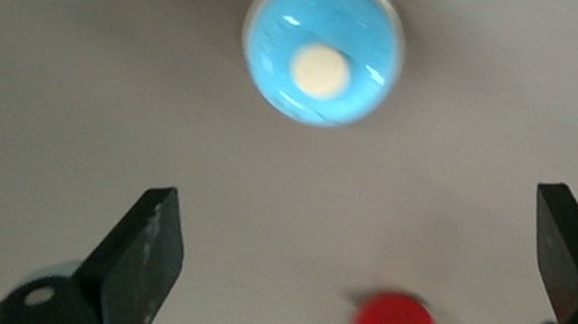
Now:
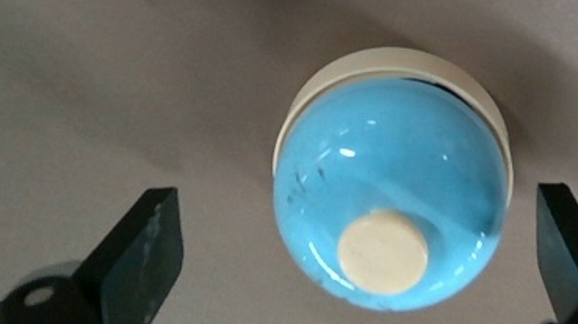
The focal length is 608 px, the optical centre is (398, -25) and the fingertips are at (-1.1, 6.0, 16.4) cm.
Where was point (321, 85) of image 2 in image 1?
out of view
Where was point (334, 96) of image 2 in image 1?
out of view
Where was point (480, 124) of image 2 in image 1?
[381, 6]
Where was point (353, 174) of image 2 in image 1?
[301, 26]
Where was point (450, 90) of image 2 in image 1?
out of view
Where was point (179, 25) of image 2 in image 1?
out of view
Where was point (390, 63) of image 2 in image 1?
out of view
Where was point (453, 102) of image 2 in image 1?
out of view
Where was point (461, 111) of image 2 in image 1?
out of view
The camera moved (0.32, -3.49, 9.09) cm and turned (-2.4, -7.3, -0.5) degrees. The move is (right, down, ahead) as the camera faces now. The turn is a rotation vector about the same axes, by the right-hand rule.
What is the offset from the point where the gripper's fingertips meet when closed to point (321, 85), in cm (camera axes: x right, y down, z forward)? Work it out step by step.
Same point in image 1: out of view, so can't triangulate
Depth by eye ≈ 15.6 cm
Right of the camera = (x − centre x) × depth ÷ focal length = (321 − 398) × 15.6 ÷ 608 = -2.0 cm
Down from the camera = (y − centre y) × depth ÷ focal length = (85 − (-25)) × 15.6 ÷ 608 = 2.8 cm
Offset = (right, down, depth) − fingertips = (-2.0, 2.8, 15.6) − (-1.1, 6.0, 16.4) = (-0.9, -3.2, -0.8) cm
Between the fingers? no
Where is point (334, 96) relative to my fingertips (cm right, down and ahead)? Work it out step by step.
Same point in image 1: out of view, so can't triangulate
Depth by eye ≈ 14.8 cm
Right of the camera = (x − centre x) × depth ÷ focal length = (334 − 398) × 14.8 ÷ 608 = -1.6 cm
Down from the camera = (y − centre y) × depth ÷ focal length = (96 − (-25)) × 14.8 ÷ 608 = 2.9 cm
Offset = (right, down, depth) − fingertips = (-1.6, 2.9, 14.8) − (-1.1, 6.0, 16.4) = (-0.5, -3.1, -1.6) cm
Between the fingers? no
